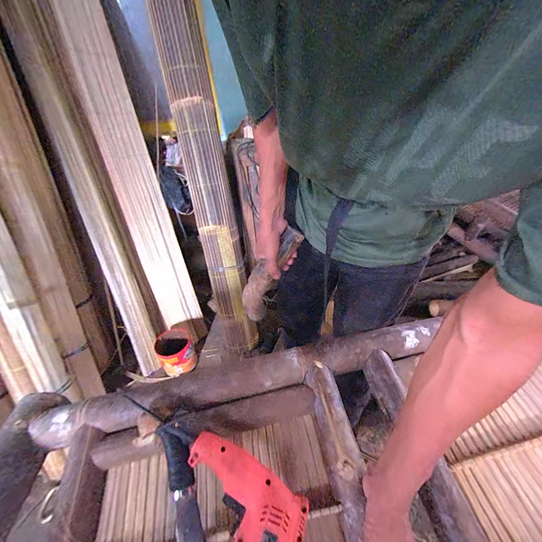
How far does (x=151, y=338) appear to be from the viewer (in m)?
1.14

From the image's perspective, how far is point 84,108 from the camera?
3.245ft

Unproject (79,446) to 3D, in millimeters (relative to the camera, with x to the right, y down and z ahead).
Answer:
(-309, 283, 404)

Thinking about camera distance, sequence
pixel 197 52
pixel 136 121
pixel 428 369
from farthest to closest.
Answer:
pixel 136 121 → pixel 197 52 → pixel 428 369

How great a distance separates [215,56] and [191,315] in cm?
128.7

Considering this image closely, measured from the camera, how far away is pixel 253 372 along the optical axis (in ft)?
1.49

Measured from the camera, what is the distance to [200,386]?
0.44 meters

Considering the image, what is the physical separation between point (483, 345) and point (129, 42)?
5.552 feet

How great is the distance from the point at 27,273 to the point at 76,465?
2.258 ft

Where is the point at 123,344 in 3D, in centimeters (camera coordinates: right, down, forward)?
(-69.7, 34.7, 118.8)

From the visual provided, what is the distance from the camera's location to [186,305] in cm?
127.7

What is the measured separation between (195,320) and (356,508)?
41.00 inches

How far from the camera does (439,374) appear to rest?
0.885 ft

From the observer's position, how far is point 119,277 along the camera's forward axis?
3.494ft

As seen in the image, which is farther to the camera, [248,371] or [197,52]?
[197,52]

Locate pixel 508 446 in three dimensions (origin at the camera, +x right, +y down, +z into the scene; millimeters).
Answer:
(377, 278, 397)

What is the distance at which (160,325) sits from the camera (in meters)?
1.19

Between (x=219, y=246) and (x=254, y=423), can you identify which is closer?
(x=254, y=423)

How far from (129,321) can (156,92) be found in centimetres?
115.7

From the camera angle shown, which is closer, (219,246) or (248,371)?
(248,371)

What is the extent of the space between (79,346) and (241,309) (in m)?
0.62

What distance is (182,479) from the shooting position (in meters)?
0.36

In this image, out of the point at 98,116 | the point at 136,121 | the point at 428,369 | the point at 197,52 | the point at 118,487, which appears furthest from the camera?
the point at 136,121
